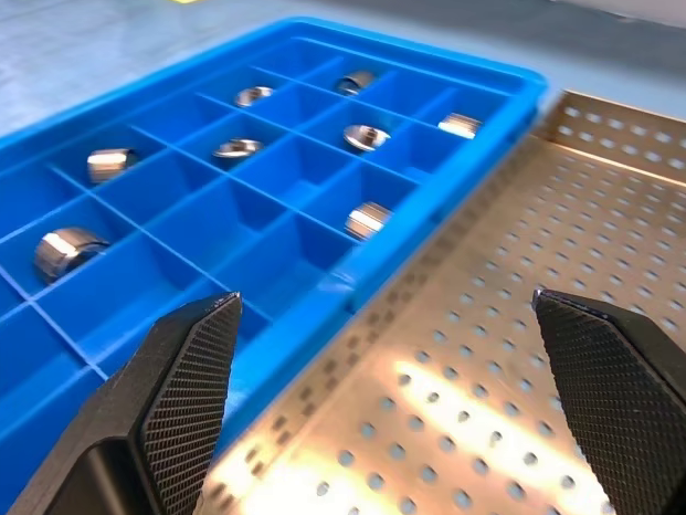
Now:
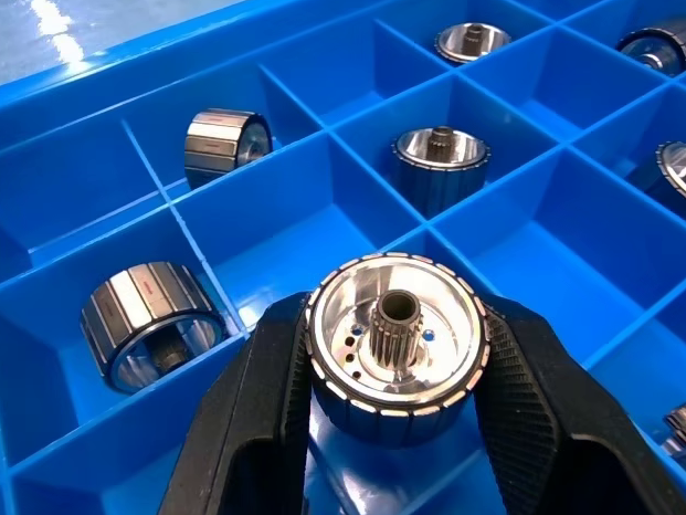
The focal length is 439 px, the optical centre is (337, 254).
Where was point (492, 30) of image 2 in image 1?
[263, 89]
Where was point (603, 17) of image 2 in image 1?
[324, 73]
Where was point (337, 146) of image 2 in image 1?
[178, 153]
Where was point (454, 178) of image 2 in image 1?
[246, 160]
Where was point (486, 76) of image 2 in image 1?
[259, 111]
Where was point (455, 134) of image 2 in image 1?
[245, 140]
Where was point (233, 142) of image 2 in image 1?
[121, 162]
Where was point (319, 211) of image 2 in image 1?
[179, 197]
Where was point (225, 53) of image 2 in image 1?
[105, 118]
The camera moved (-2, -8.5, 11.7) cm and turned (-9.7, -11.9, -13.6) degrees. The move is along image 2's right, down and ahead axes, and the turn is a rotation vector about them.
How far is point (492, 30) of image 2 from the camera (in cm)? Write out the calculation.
Match in image 1: (263, 89)
Lens distortion: small
With the camera's turn undone = (263, 89) rotated by (9.7, 11.9, 13.6) degrees = (405, -4)
Parallax in x = 405 - 492 = -87 px
Pixels from centre = 405 - 337 = 68 px
Depth = (focal length * move right - pixels from centre * move ahead) / parallax = (439 * (-2) - 68 * 11.7) / (-87) = (-878 - 795.6) / (-87) = -1673.6 / (-87) = 19.2 cm
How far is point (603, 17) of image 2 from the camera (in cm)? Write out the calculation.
Match in image 1: (324, 73)
Lens distortion: small
With the camera's turn undone = (324, 73) rotated by (9.7, 11.9, 13.6) degrees = (477, -14)
Parallax in x = 477 - 603 = -126 px
Pixels from centre = 477 - 337 = 140 px
Depth = (focal length * move right - pixels from centre * move ahead) / parallax = (439 * (-2) - 140 * 11.7) / (-126) = (-878 - 1638) / (-126) = -2516 / (-126) = 20.0 cm
